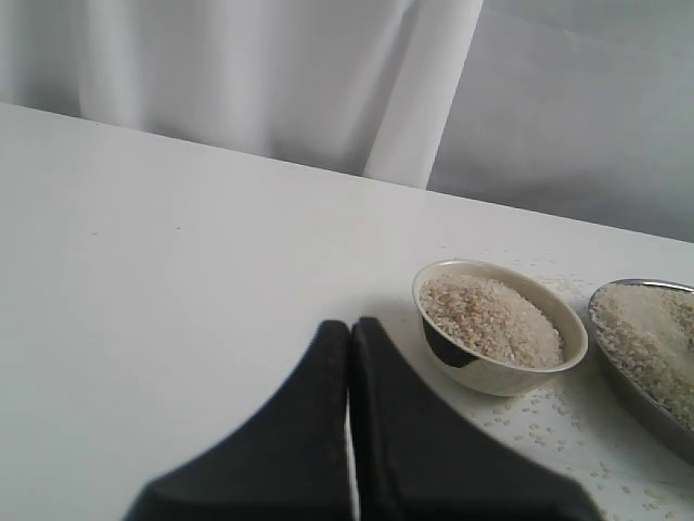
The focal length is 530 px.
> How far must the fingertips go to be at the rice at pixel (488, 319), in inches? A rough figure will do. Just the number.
12
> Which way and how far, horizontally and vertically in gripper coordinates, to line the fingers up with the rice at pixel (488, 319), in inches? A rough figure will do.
right 4; down 5
